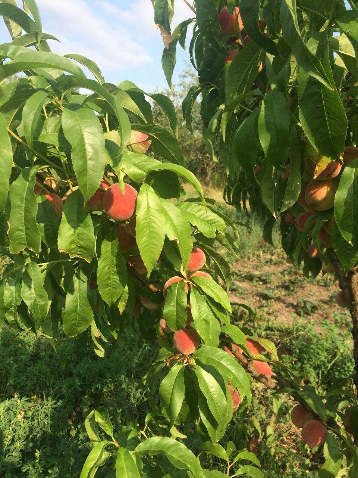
**Question:** Would the green leaf at (322, 105) make it through a 3 cm-wide passage? True or false?
**Answer:** False.

**Question:** What is the longest dimension of the green leaf at (322, 105)? [centimeters] No need to be exact.
**Answer:** 15 cm.

**Question:** Would a 2.5 cm slot accommodate the peach at (120, 201) widthwise? True or false?
**Answer:** False.

**Question:** Estimate, in the real 3D scene, the distance from the peach at (120, 201) to the green leaf at (322, 105). [centimeters] No need to be exact.
**Answer:** 29 cm.

